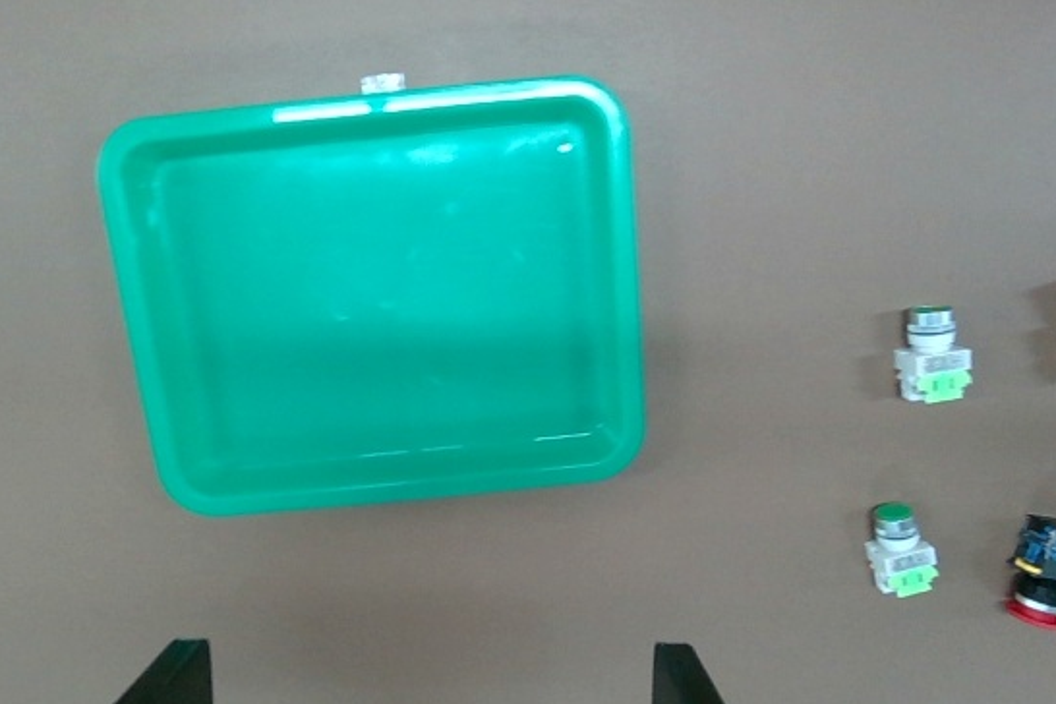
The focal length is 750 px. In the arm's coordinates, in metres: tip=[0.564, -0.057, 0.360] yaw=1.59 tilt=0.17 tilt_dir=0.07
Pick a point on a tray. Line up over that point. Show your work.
Tray: at (380, 289)
Where the gripper would land: (462, 331)
Gap right in the image ≈ -0.055 m
Gap up in the image ≈ 0.030 m
Image right, in the arm's axes = (cos(yaw), sin(yaw)) = (cos(1.59), sin(1.59)) = (-0.019, 1.000)
Image up, in the arm's axes = (-sin(yaw), cos(yaw)) = (-1.000, -0.019)
Move = gap right * image right + gap up * image up = -0.055 * (-0.019, 1.000) + 0.030 * (-1.000, -0.019) = (-0.029, -0.056) m
Goal = tip + move = (0.564, -0.057) + (-0.029, -0.056) = (0.535, -0.113) m
Length of the move = sqrt((-0.029)^2 + (-0.056)^2) = 0.063 m
Lined up before the move (within 0.02 m)? 0.063 >= 0.02, so no
